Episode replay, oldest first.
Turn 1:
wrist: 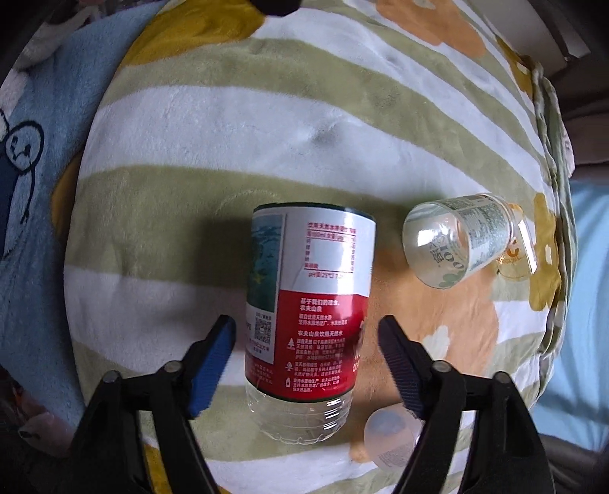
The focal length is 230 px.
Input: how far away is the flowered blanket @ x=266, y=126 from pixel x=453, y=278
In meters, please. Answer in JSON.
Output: {"result_m": 0.160}
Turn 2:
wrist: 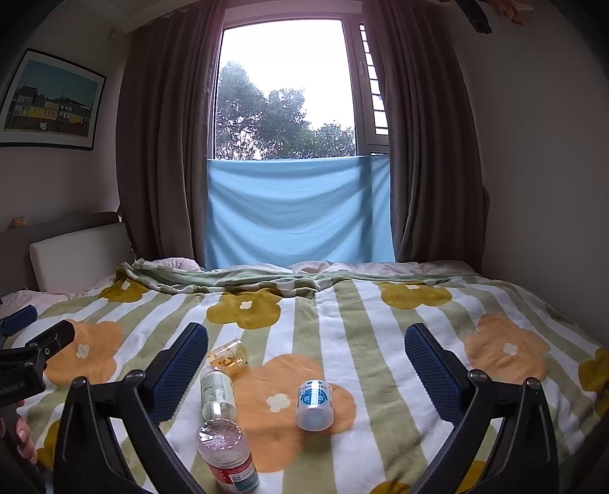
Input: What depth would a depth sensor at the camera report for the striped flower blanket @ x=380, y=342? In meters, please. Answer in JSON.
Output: {"result_m": 0.521}
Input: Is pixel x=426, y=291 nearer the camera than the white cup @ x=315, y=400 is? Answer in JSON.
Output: {"result": false}
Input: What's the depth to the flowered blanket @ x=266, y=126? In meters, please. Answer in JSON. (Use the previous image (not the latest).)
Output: {"result_m": 0.138}
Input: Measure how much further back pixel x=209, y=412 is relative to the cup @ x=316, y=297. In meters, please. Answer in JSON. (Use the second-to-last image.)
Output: {"result_m": 0.032}
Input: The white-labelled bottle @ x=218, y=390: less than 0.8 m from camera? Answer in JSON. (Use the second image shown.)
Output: {"result": true}
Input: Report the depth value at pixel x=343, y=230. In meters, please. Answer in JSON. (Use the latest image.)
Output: {"result_m": 1.311}
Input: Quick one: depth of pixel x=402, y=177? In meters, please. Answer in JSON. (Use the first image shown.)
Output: {"result_m": 0.170}
